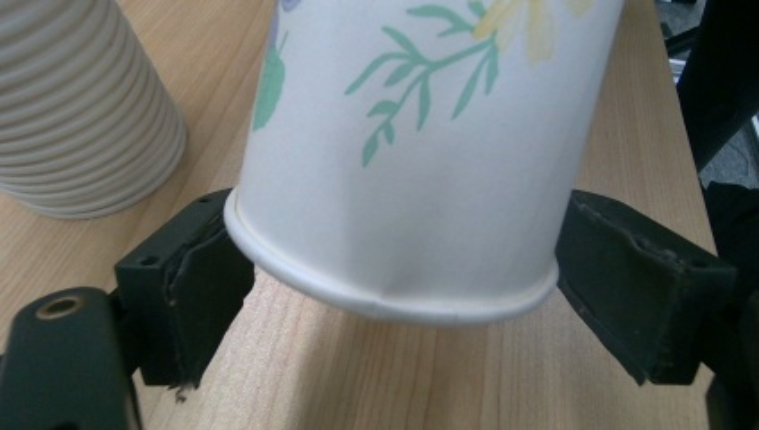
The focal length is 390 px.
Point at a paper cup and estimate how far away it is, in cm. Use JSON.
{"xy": [425, 103], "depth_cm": 5.3}
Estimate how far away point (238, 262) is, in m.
0.089
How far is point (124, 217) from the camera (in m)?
0.157
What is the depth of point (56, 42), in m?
0.108
